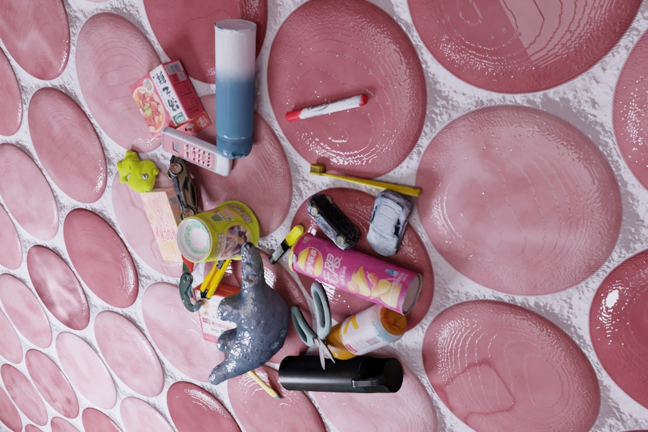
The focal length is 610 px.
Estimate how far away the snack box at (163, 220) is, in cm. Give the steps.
Opposite edges: (155, 188), (177, 262)
True size parallel to the image plane ~ 15.9 cm
Apparent size = sqrt((177 - 155)**2 + (262 - 188)**2) = 77 px
Depth = focal length * true size / apparent size = 610 * 15.9 / 77 = 126.0 cm
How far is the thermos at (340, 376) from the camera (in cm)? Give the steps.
Opposite edges: (277, 373), (403, 375)
True size parallel to the image plane ~ 22.7 cm
Apparent size = sqrt((403 - 277)**2 + (375 - 373)**2) = 126 px
Depth = focal length * true size / apparent size = 610 * 22.7 / 126 = 109.9 cm
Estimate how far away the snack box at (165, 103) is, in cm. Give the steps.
Opposite edges: (159, 65), (193, 134)
True size parallel to the image plane ~ 13.9 cm
Apparent size = sqrt((193 - 159)**2 + (134 - 65)**2) = 77 px
Depth = focal length * true size / apparent size = 610 * 13.9 / 77 = 110.1 cm
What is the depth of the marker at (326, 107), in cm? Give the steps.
Opposite edges: (285, 119), (367, 98)
True size parallel to the image plane ~ 12.6 cm
Apparent size = sqrt((367 - 285)**2 + (119 - 98)**2) = 85 px
Depth = focal length * true size / apparent size = 610 * 12.6 / 85 = 90.4 cm
